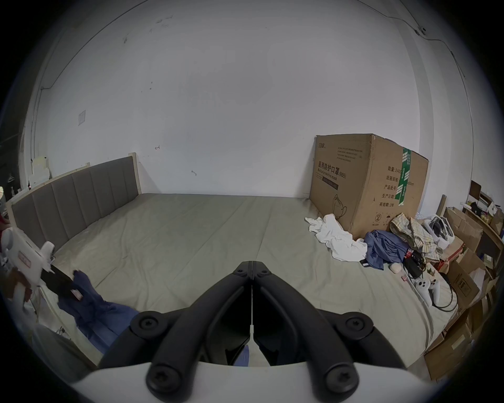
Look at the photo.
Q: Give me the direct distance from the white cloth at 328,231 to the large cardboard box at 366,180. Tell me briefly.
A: 285 mm or so.
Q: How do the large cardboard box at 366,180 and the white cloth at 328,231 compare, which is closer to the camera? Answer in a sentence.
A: The large cardboard box is in front.
